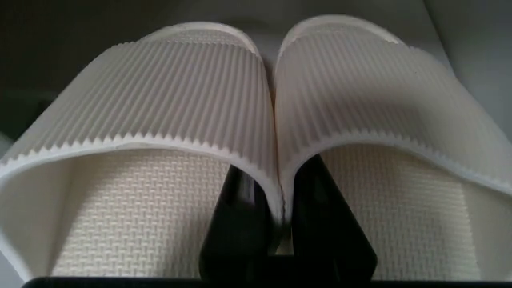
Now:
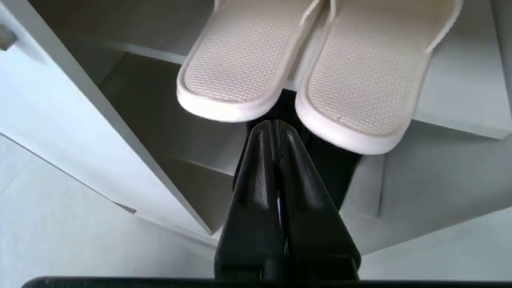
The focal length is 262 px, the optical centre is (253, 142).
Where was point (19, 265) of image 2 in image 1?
out of view
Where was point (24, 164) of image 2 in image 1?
out of view
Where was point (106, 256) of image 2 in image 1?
out of view
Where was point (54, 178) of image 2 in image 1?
out of view
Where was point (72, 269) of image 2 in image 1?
out of view
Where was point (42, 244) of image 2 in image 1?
out of view
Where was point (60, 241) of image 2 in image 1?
out of view
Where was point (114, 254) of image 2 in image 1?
out of view
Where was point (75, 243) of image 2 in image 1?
out of view
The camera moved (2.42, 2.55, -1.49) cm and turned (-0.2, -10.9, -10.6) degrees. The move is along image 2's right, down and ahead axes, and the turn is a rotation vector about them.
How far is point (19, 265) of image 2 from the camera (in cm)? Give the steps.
In image 1: out of view, so can't triangulate
Depth ≈ 76.1 cm
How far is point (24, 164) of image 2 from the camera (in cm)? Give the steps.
In image 1: out of view, so can't triangulate
Depth ≈ 94.1 cm
